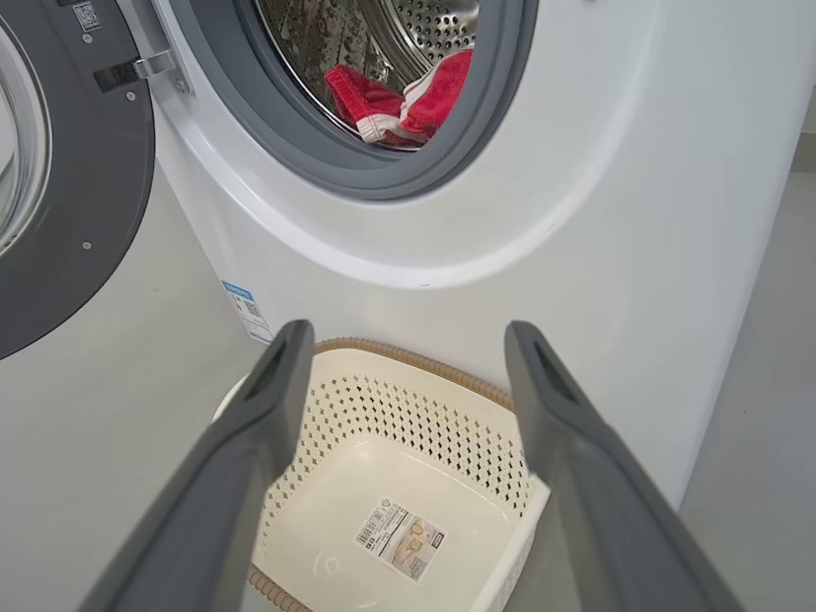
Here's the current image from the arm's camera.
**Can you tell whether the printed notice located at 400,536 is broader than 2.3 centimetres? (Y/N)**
Y

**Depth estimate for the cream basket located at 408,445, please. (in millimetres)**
565 millimetres or so.

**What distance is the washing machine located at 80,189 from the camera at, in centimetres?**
Estimated at 45.3 centimetres.

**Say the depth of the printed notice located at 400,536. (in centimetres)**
49.4 centimetres.

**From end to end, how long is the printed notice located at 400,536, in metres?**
My estimate is 0.079 metres.

